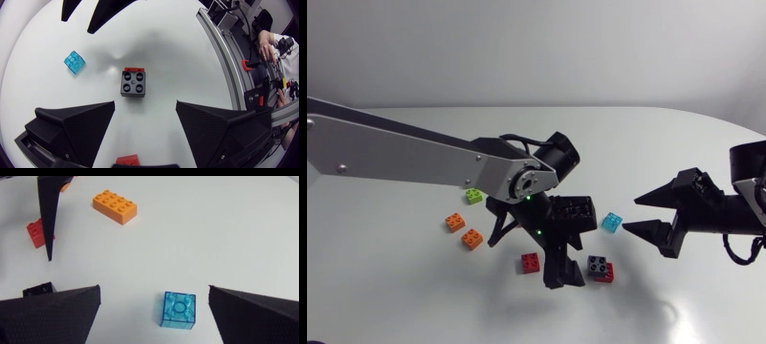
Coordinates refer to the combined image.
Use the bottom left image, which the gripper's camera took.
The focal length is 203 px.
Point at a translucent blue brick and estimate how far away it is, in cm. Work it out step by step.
Pixel: (180, 309)
Endpoints: (162, 309), (195, 312)
Apparent size = sqrt((195 - 162)**2 + (312 - 309)**2) = 33 px
True size ~ 3.1 cm
Depth = focal length * true size / apparent size = 203 * 3.1 / 33 = 19.1 cm
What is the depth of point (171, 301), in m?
0.187
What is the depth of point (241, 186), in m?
0.409
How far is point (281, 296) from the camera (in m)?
0.218
